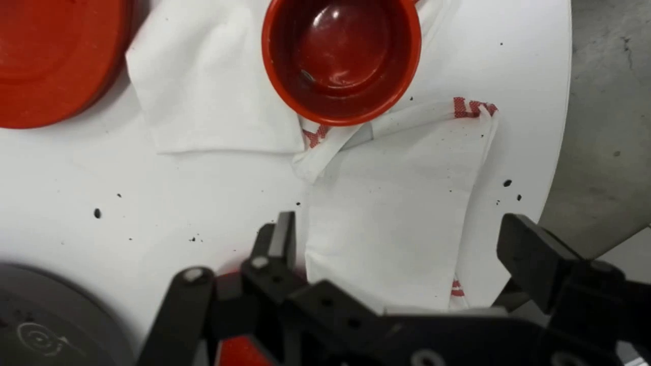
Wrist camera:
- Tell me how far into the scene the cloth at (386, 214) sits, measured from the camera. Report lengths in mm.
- 355 mm
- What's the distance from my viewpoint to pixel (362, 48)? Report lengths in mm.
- 295 mm
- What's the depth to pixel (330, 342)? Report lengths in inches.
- 3.3 in
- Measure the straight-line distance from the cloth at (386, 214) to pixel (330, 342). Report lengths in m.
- 0.277 m
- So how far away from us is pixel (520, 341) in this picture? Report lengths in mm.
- 87 mm
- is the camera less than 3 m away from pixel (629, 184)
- yes
